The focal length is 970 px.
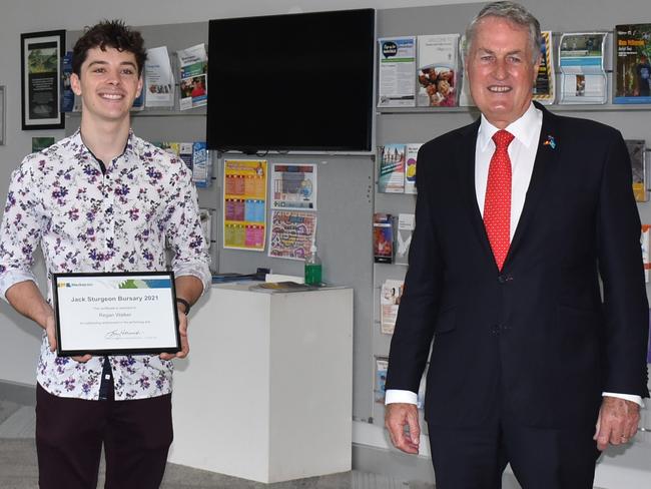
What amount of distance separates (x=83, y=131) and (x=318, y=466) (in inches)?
96.3

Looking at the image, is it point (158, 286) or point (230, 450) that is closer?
point (158, 286)

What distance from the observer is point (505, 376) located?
6.52 ft

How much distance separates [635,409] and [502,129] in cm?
64

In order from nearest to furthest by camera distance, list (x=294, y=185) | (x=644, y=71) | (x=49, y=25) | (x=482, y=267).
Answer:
(x=482, y=267), (x=644, y=71), (x=294, y=185), (x=49, y=25)

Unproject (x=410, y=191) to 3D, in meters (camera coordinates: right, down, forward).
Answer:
(0.37, -0.23, 4.20)

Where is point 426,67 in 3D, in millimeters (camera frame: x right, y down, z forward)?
(432, -758, 4156)

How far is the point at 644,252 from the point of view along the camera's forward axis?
3.80 metres

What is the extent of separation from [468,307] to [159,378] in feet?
2.51

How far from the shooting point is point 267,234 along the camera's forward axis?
466cm

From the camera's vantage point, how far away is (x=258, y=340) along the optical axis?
4.15 metres

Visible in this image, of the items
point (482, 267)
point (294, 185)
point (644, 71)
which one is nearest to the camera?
point (482, 267)

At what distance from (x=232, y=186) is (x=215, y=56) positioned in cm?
63

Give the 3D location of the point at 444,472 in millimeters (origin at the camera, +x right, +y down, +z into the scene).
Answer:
(249, 478, 2033)

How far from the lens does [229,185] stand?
4766 mm

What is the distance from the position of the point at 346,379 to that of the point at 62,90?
7.63 ft

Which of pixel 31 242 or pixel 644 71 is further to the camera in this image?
pixel 644 71

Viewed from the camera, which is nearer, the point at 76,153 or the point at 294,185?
the point at 76,153

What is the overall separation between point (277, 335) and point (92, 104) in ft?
6.77

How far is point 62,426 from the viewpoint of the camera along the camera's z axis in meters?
2.20

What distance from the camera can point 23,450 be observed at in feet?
15.3

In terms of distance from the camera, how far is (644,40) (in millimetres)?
3672

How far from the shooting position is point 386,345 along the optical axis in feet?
14.2
